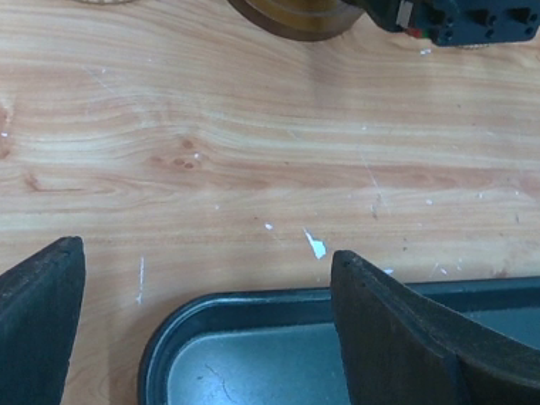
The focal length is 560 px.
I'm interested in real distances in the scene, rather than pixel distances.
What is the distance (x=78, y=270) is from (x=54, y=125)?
0.136 m

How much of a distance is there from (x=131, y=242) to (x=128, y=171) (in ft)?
0.115

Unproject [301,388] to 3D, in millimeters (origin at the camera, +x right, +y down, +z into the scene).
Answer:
(14, 88, 266)

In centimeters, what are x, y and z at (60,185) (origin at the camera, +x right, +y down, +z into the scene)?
(-9.7, -0.8, 24.7)

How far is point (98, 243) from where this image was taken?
0.809 ft

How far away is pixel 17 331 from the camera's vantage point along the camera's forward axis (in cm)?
9.5

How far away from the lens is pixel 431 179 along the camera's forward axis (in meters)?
0.338

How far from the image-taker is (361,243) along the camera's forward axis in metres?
0.305

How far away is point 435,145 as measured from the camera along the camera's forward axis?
347 mm

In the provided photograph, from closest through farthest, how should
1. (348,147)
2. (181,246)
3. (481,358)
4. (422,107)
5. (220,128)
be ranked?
(481,358)
(181,246)
(220,128)
(348,147)
(422,107)

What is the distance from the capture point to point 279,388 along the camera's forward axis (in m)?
0.262

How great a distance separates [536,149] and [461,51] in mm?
81

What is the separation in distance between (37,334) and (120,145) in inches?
6.66

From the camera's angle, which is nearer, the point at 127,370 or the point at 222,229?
the point at 127,370

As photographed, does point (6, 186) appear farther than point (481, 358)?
Yes

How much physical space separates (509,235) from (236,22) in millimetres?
206

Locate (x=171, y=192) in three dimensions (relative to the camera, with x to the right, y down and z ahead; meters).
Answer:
(-0.049, -0.005, 0.268)

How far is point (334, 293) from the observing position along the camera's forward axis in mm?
149

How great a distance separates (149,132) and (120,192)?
3.5 centimetres

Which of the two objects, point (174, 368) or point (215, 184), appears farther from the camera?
point (215, 184)

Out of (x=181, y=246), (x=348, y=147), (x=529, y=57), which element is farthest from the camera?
(x=529, y=57)

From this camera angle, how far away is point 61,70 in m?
0.262

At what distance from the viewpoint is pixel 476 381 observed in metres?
0.072
